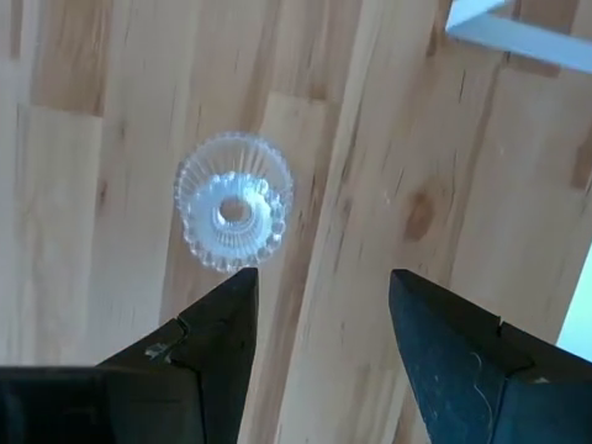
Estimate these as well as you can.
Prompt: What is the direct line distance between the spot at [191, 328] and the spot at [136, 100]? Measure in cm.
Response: Straight line: 18.6 cm.

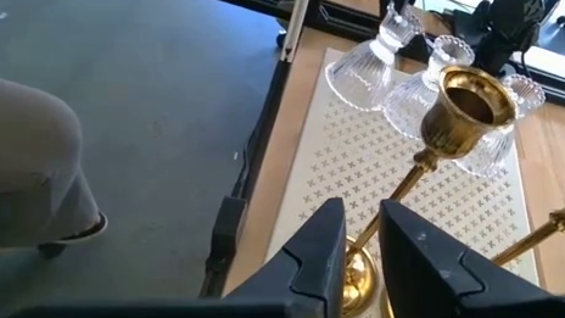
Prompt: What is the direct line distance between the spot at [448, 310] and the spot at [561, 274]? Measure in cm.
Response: Straight line: 58.3 cm.

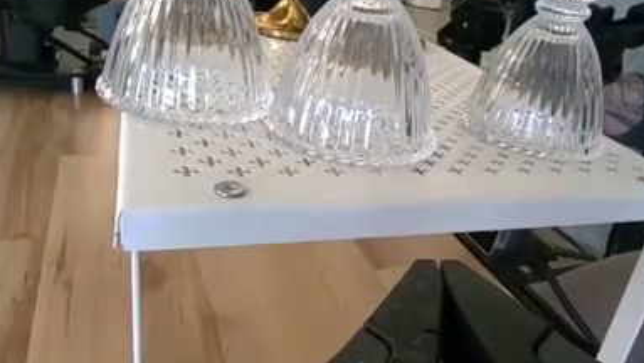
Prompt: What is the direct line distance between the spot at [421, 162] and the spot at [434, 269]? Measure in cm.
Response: Straight line: 10.9 cm.

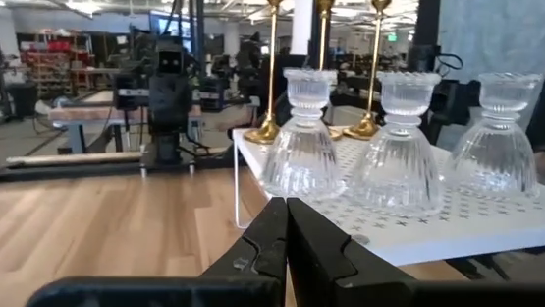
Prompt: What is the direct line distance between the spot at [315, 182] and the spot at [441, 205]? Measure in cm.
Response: Straight line: 8.9 cm.

